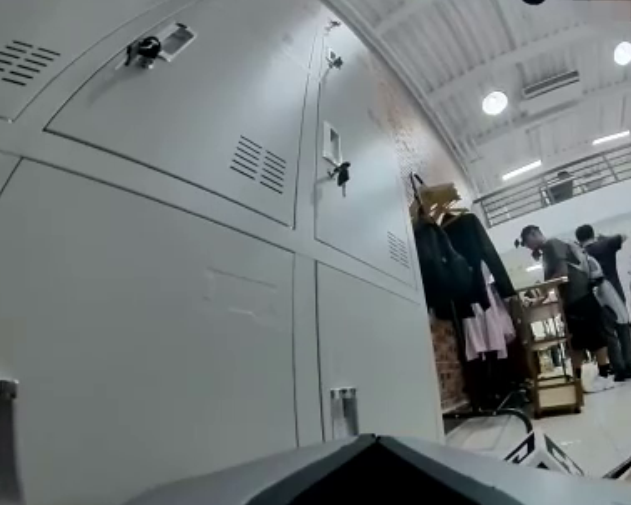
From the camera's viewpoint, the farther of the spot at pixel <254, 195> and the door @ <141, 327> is the spot at pixel <254, 195>.
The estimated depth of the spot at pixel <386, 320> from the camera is 382 mm.
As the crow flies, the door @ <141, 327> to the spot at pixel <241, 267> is 106 mm.
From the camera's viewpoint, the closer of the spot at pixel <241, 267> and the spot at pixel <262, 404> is the spot at pixel <262, 404>.
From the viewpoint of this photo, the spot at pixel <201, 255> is 231 mm away.
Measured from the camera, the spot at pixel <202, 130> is 294 mm away.
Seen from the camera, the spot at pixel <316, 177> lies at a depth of 409 mm.
